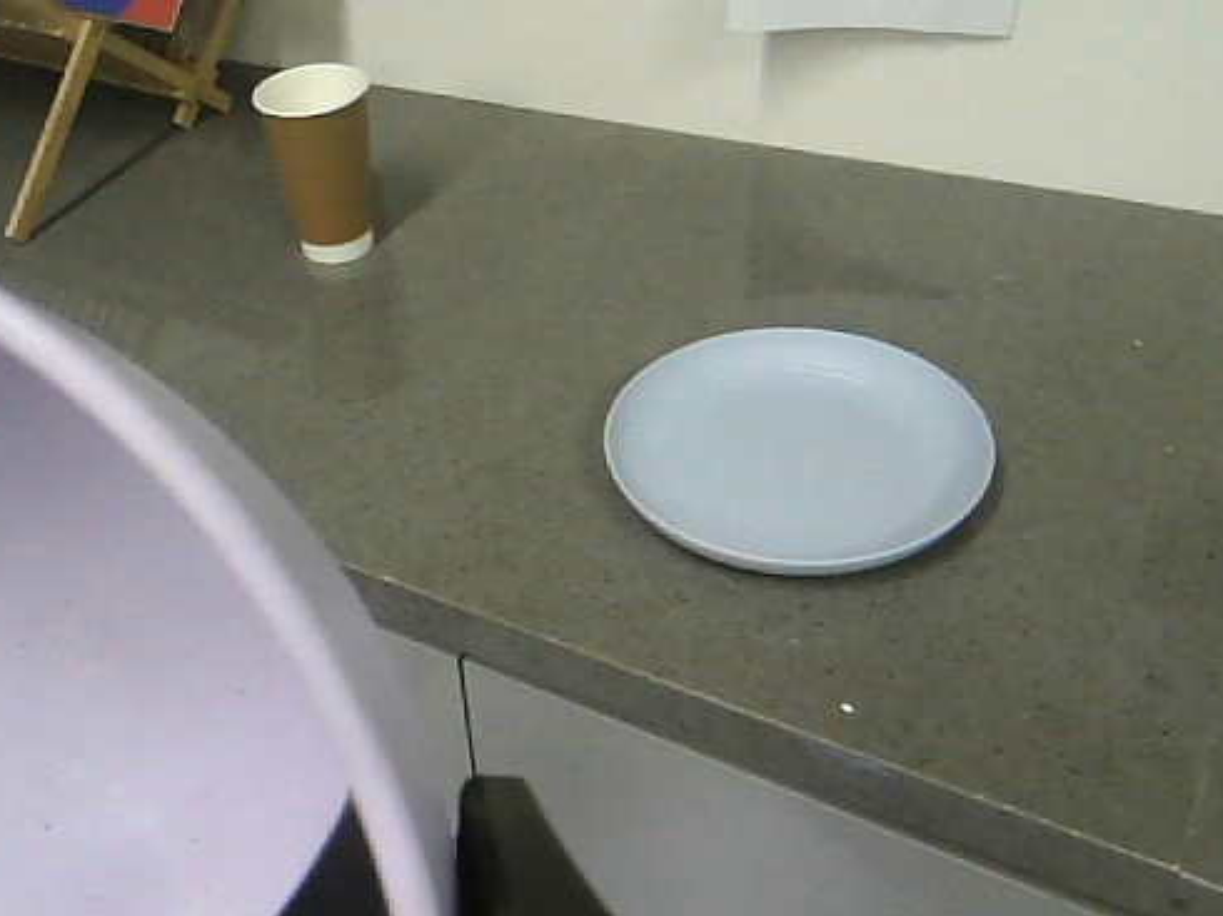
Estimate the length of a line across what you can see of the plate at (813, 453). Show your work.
Actual size: about 21.8 cm
Edge pixels: (607, 453), (994, 453)
Size in pixels = 994 - 607 = 387 px
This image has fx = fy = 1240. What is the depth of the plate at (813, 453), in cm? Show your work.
Depth = focal length * actual size / size in pixels = 1240 * 21.8 / 387 = 69.9 cm
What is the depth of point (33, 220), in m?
1.11
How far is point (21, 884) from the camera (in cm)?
16.0
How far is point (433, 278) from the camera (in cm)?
97.2
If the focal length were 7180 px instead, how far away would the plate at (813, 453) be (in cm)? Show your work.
Depth = focal length * actual size / size in pixels = 7180 * 21.8 / 387 = 404.5 cm
